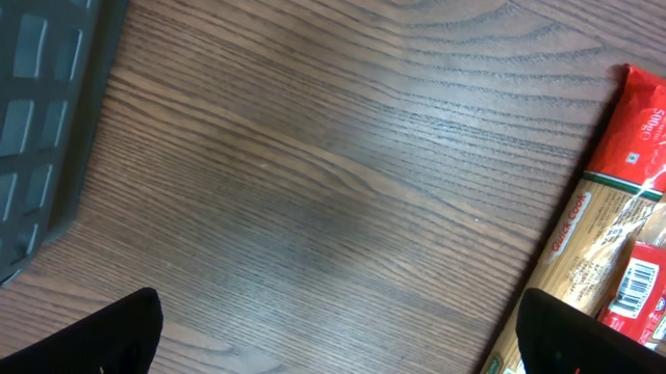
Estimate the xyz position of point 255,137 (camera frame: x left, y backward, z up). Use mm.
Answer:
(51, -220, 33)

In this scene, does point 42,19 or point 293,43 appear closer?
point 42,19

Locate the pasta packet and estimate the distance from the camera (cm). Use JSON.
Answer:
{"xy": [614, 249], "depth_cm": 19.8}

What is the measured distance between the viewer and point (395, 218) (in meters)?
0.227

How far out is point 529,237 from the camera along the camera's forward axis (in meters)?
0.226

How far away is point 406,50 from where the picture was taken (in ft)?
0.674

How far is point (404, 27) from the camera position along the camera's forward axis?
203 millimetres

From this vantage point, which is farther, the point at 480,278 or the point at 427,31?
the point at 480,278

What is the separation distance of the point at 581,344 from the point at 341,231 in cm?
17.0

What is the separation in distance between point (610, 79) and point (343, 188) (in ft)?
0.578

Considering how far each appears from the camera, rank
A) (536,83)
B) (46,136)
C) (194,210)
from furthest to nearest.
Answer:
1. (194,210)
2. (536,83)
3. (46,136)

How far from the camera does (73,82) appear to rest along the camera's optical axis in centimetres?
18.7

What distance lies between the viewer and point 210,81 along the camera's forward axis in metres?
0.214

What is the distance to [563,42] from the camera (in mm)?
201

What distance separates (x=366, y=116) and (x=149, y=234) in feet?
0.562

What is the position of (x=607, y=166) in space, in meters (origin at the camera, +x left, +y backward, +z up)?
(-0.164, -0.200, 0.013)

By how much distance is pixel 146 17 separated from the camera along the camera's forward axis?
0.208 meters

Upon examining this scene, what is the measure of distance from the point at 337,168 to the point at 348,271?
0.239ft
